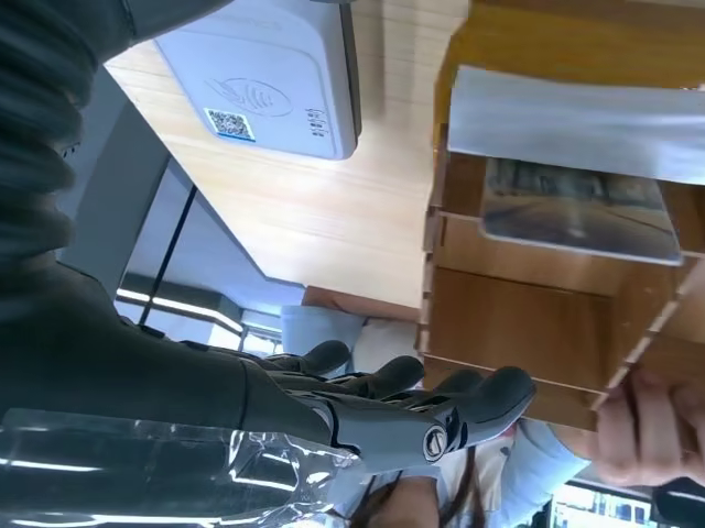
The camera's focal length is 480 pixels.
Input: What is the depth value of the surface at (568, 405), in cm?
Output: Somewhere near 24.2 cm.
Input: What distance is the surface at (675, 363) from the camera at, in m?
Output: I'd say 0.249 m.
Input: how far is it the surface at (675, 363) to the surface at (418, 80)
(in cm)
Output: They're about 20.8 cm apart.
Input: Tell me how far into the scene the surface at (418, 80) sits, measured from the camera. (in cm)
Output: The camera is 23.0 cm from the surface at (418, 80).
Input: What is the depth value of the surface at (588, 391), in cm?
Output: Its depth is about 23.7 cm.
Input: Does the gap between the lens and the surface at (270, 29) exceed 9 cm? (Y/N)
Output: Y.
